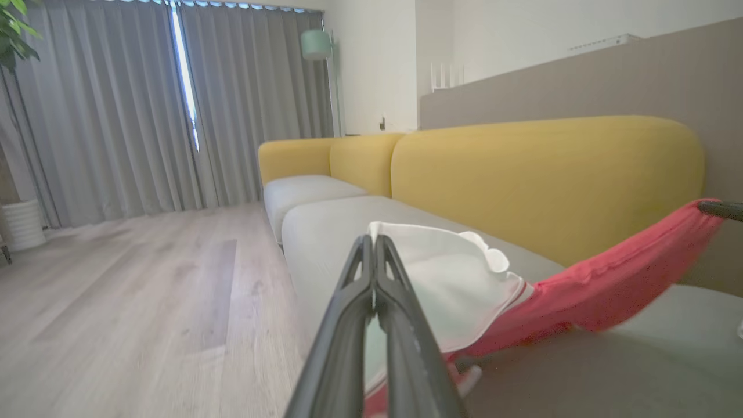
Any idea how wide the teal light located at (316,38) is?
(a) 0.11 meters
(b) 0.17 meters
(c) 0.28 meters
c
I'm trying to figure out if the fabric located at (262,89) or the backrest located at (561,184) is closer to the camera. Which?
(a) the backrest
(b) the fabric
a
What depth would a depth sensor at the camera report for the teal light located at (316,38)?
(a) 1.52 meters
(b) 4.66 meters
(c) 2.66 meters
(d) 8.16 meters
c
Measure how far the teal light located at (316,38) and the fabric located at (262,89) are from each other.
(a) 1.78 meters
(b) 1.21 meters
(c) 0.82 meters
c
